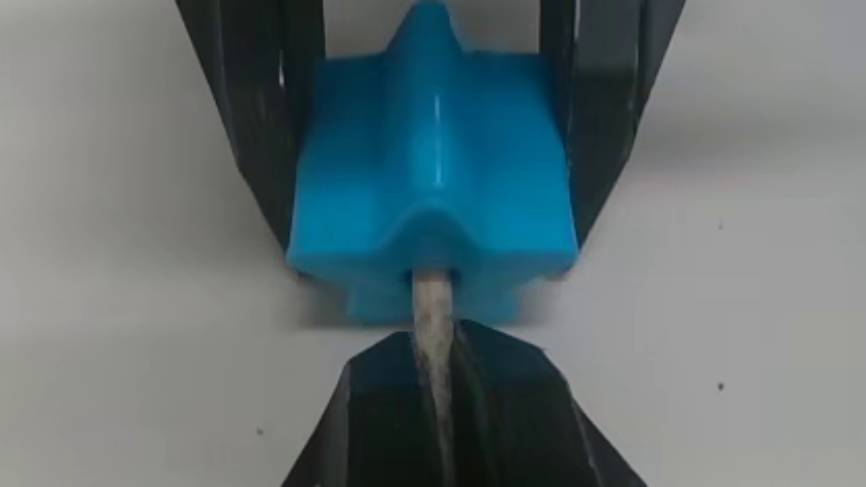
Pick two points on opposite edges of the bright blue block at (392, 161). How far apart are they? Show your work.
True span ≈ 3.2 cm
Edge pixels: (298, 160), (563, 164)
Span in the image = sqrt((563 - 298)^2 + (164 - 160)^2) = 265 px
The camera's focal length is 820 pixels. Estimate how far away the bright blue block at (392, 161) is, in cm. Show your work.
Depth = focal length * true span / span in the image = 820 * 3.2 / 265 = 9.9 cm
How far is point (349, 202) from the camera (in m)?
0.094
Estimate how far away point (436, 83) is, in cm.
9.7
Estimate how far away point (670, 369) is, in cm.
11.0
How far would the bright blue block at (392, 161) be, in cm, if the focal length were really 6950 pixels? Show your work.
Depth = focal length * true span / span in the image = 6950 * 3.2 / 265 = 83.9 cm
